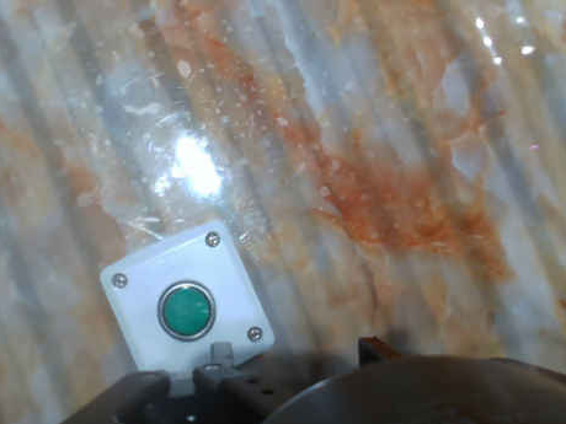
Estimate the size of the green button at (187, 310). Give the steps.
True size ≈ 2.4 cm
Edge pixels: (166, 326), (206, 296)
Size in the image = sqrt((206 - 166)^2 + (326 - 296)^2) = 50 px
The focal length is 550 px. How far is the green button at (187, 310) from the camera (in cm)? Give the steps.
Depth = focal length * true size / size in the image = 550 * 2.4 / 50 = 26.4 cm
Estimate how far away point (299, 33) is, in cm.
36.4
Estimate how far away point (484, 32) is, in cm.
36.7
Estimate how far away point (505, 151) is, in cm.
36.3
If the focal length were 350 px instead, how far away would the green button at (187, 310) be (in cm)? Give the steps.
Depth = focal length * true size / size in the image = 350 * 2.4 / 50 = 16.8 cm
